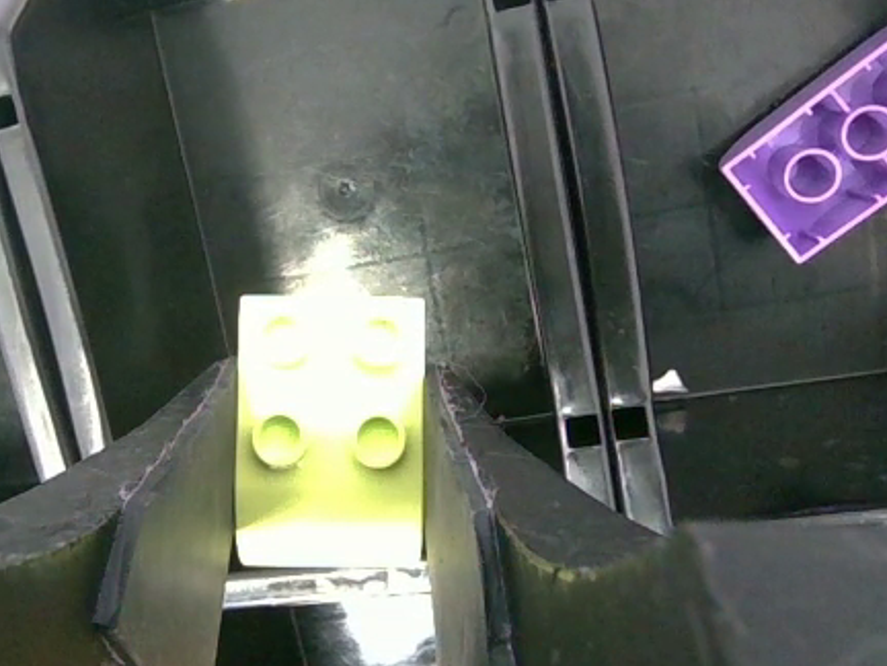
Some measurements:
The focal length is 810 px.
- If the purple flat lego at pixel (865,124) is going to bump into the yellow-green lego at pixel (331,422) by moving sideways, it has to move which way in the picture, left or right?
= left
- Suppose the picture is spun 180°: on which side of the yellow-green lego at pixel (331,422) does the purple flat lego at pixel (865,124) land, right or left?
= left
